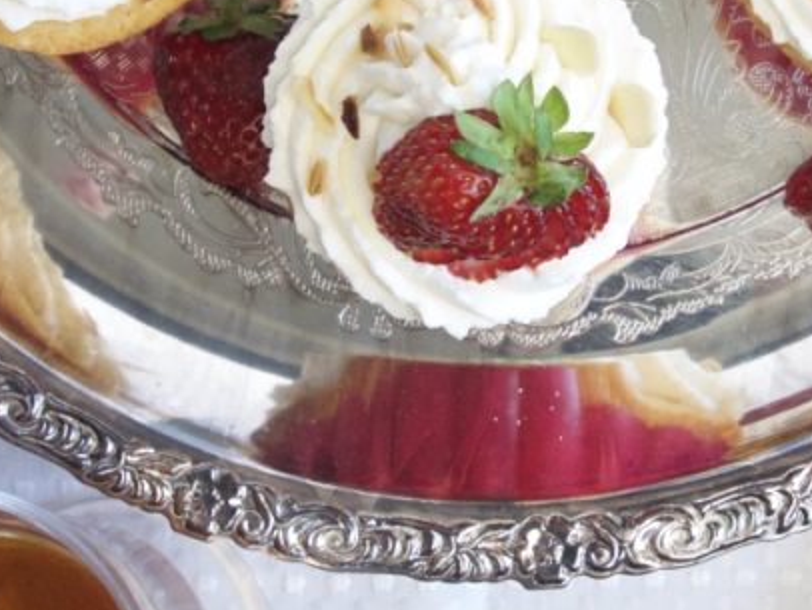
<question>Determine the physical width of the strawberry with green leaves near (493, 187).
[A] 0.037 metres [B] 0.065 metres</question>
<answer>[A] 0.037 metres</answer>
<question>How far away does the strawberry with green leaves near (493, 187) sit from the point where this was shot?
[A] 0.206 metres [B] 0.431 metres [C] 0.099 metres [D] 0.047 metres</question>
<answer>[B] 0.431 metres</answer>
